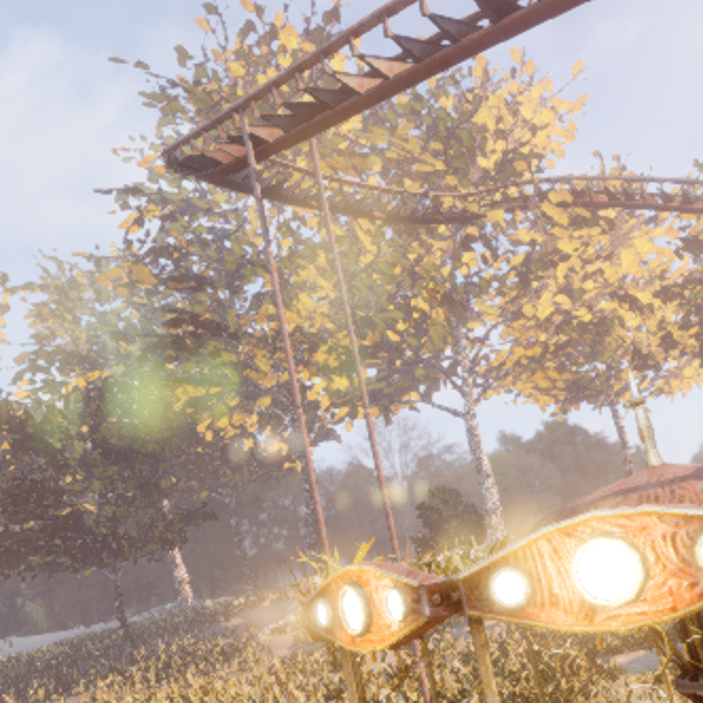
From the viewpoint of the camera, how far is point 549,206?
3616 cm

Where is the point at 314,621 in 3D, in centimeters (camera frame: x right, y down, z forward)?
(-32, 234, 552)

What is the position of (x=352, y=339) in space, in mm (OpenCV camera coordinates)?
(23, -150, 17513)

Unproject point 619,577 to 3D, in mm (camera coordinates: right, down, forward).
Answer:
(1458, 1238, 3539)

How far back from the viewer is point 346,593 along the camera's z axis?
16.3ft

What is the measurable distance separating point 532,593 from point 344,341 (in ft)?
127

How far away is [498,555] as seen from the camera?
12.9ft

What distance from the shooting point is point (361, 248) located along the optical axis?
44522 millimetres

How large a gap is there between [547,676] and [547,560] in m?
16.0

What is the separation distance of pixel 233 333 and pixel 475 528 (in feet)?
64.2

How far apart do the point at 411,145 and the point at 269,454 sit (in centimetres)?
3097

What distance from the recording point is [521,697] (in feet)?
51.2

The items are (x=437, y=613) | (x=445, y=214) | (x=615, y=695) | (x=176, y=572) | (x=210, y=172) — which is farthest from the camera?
(x=176, y=572)

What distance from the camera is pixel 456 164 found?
4270cm

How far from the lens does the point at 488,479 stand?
4325 centimetres

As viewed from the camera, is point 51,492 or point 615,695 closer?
point 615,695

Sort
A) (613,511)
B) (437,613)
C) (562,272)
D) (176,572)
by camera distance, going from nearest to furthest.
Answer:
(613,511) < (437,613) < (562,272) < (176,572)

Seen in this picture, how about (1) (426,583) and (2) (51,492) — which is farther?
(2) (51,492)

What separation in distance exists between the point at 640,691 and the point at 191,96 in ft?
145

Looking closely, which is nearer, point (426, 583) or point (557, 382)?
point (426, 583)

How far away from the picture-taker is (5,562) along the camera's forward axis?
39.7 m

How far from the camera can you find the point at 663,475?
644 cm

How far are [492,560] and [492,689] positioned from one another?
3.00 ft
